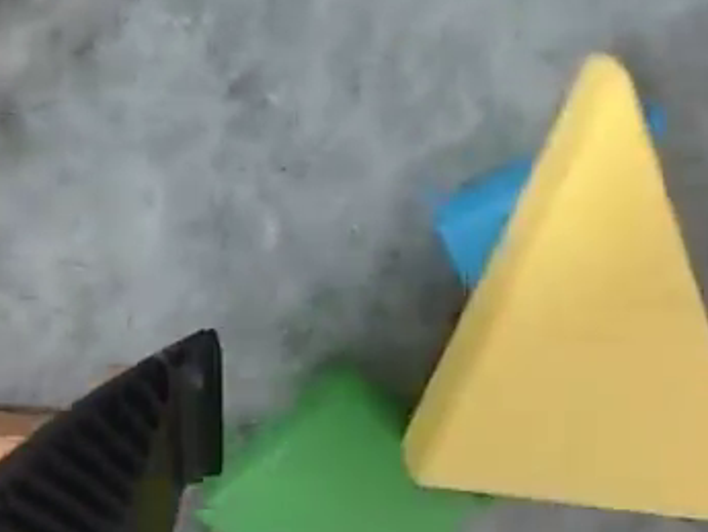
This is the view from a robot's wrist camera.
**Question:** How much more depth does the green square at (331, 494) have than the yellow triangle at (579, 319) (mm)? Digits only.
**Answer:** 25

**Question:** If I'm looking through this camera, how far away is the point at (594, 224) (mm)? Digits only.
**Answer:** 128

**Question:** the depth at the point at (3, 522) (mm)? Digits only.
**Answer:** 89

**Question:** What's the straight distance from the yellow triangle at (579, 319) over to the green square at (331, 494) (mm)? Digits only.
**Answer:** 53

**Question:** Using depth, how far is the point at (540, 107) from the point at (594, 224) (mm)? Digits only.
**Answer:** 24

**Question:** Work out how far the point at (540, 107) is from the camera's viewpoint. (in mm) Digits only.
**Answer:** 143

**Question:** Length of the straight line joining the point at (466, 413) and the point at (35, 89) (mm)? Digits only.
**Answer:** 78

